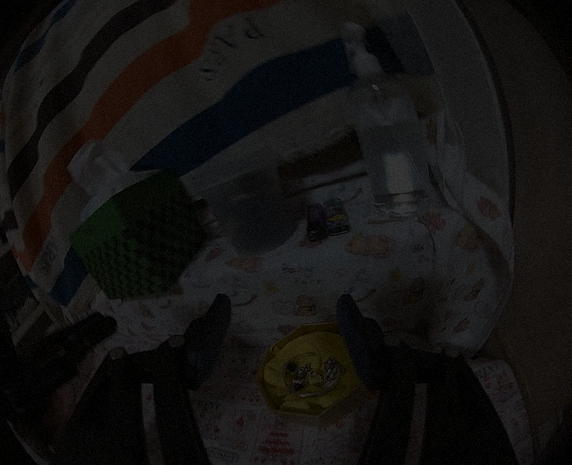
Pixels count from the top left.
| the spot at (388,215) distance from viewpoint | 0.205 metres |
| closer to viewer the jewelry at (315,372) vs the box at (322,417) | the box |
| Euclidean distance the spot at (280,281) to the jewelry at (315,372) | 0.112 metres |
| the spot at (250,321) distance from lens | 0.265 metres |
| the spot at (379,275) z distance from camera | 0.198 metres |
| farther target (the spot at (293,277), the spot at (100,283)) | the spot at (100,283) |
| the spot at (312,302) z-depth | 0.237 metres |
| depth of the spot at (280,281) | 0.223 metres |
